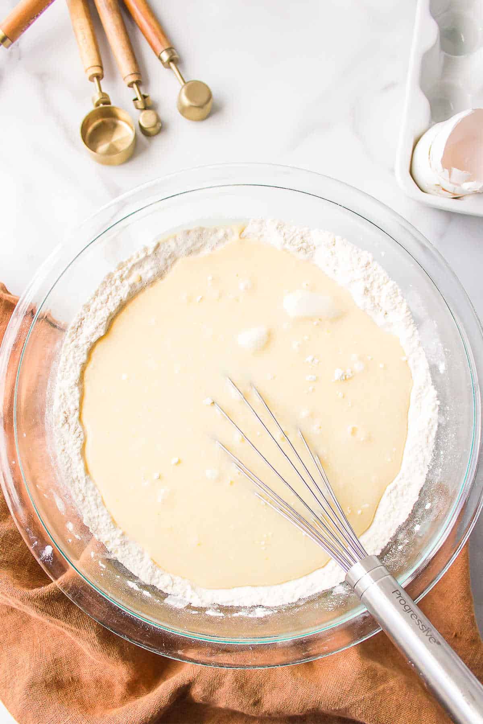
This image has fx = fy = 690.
Prompt: Measure the width of the liquid batter pool from the image. [centimeters] No need to be exact.
Response: Approximately 19cm.

Prompt: If you stretched a string from the liquid batter pool seen at (182,420) straight to the whisk wire loop seen at (326,503), how long would it be, in centimeters? No need to be exact.
Response: Just about 9cm.

